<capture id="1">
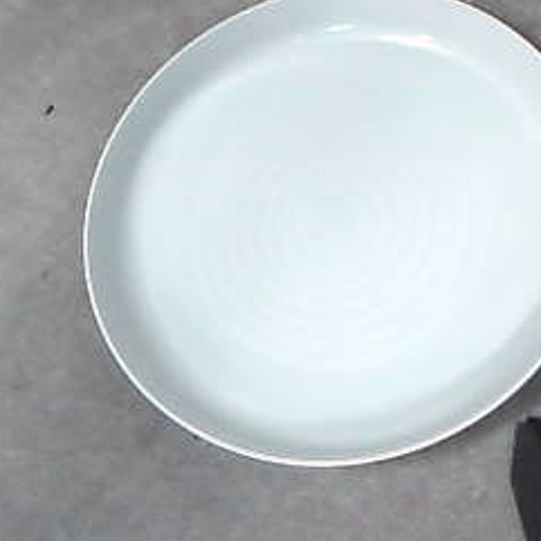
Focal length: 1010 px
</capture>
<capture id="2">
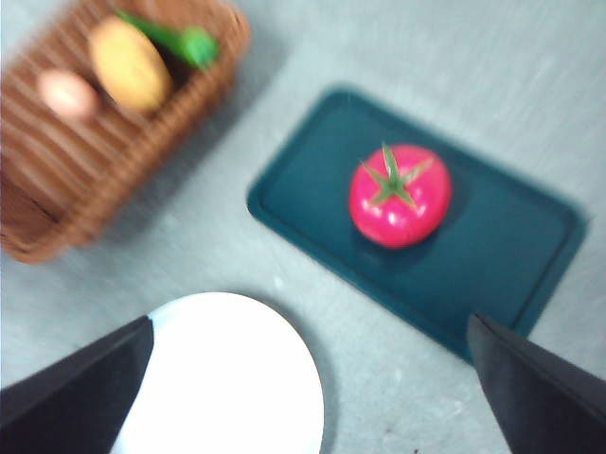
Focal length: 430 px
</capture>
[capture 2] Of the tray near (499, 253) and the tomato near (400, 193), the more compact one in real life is the tomato.
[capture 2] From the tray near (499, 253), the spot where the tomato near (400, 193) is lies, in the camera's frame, 9.0 cm left, 4.7 cm up and 4.1 cm back.
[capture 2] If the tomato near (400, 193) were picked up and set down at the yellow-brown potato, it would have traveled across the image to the left.
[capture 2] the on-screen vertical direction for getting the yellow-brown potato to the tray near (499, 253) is down
